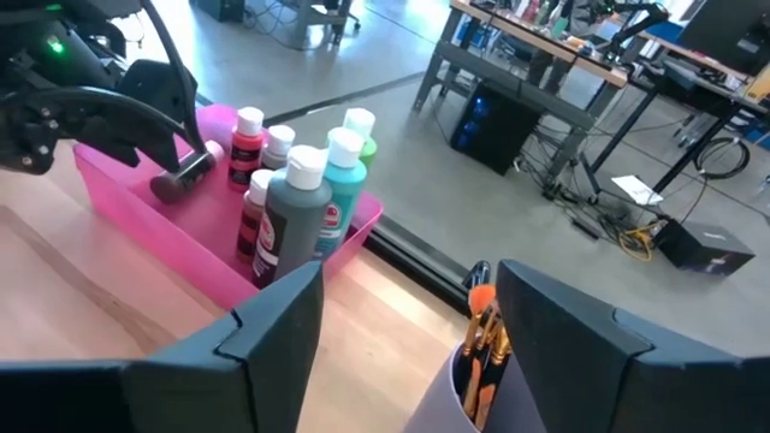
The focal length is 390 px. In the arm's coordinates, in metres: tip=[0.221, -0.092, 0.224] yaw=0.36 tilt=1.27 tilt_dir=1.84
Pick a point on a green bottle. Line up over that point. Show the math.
Green bottle: pixel (359, 118)
Spot straight below the gripper: below the picture
Error right in the picture: about -0.011 m
Error up in the picture: about 0.263 m
Picture right, in the arm's axes = (cos(yaw), sin(yaw)) = (cos(0.36), sin(0.36)) = (0.936, 0.352)
Picture up, in the arm's axes = (-sin(yaw), cos(yaw)) = (-0.352, 0.936)
Move = error right * picture right + error up * picture up = -0.011 * (0.936, 0.352) + 0.263 * (-0.352, 0.936) = (-0.103, 0.242) m
Target = tip + move = (0.221, -0.092) + (-0.103, 0.242) = (0.118, 0.150) m
Length of the move = sqrt((-0.103)^2 + 0.242^2) = 0.263 m
Lined up before moving (within 0.02 m)? 0.263 >= 0.02, so no
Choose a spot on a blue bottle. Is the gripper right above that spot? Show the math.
Blue bottle: pixel (345, 168)
Spot straight below the gripper: below the picture
Error right in the picture: about -0.015 m
Error up in the picture: about 0.205 m
Picture right, in the arm's axes = (cos(yaw), sin(yaw)) = (cos(0.36), sin(0.36)) = (0.936, 0.352)
Picture up, in the arm's axes = (-sin(yaw), cos(yaw)) = (-0.352, 0.936)
Move = error right * picture right + error up * picture up = -0.015 * (0.936, 0.352) + 0.205 * (-0.352, 0.936) = (-0.086, 0.187) m
Target = tip + move = (0.221, -0.092) + (-0.086, 0.187) = (0.135, 0.095) m
Length of the move = sqrt((-0.086)^2 + 0.187^2) = 0.206 m
Lined up (within 0.02 m)? 0.206 >= 0.02, so no
